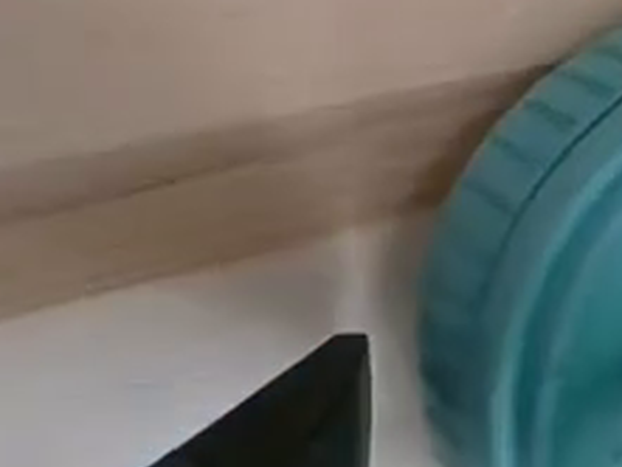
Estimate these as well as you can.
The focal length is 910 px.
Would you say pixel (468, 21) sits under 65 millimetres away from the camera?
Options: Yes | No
No
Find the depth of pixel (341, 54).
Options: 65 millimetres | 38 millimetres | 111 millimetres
111 millimetres
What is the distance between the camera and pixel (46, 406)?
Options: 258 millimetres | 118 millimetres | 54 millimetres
118 millimetres
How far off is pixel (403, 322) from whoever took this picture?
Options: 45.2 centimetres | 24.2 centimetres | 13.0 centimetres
13.0 centimetres
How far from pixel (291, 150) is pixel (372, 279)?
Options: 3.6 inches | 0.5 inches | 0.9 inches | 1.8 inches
0.9 inches
